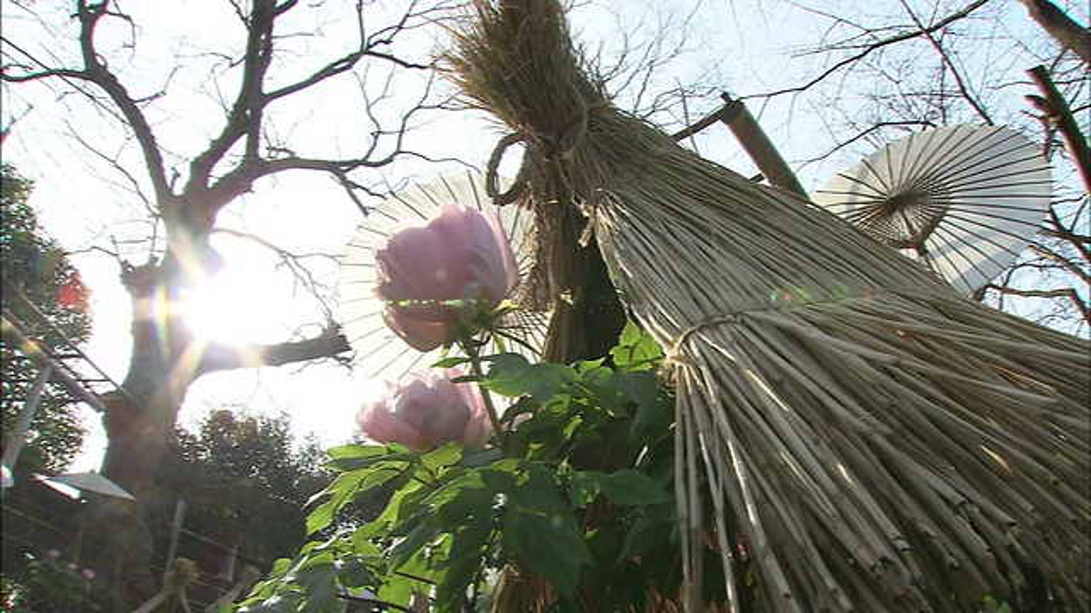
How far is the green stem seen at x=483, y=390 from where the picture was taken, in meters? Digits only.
1.218

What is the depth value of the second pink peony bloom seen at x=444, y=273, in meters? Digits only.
1.174

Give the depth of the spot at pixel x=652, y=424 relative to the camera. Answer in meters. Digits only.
1.121

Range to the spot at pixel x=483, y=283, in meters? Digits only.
1.186

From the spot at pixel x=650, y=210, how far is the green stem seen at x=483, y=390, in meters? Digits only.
0.283

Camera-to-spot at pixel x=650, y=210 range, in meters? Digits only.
1.281

